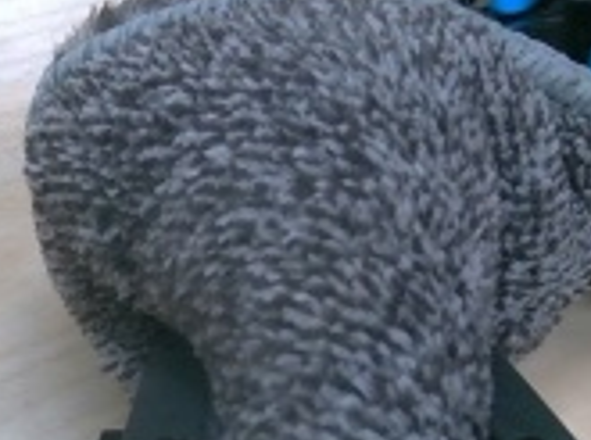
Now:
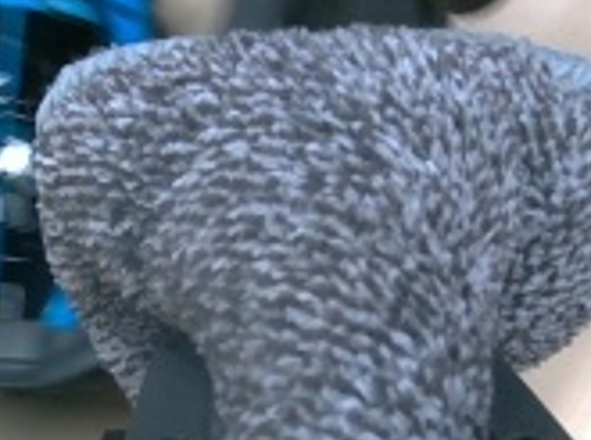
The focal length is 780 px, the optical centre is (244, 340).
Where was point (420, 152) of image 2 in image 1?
moved
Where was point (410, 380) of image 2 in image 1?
moved
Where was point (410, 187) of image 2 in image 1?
moved
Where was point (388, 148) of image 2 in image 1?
moved
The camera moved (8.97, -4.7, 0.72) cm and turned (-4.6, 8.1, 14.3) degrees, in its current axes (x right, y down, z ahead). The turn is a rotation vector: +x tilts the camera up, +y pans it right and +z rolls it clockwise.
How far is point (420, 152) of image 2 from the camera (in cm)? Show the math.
Match in image 1: it moved, so can't triangulate
Estimated depth: about 7.6 cm
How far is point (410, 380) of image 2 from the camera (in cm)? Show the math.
Match in image 1: it moved, so can't triangulate
Estimated depth: about 6.4 cm
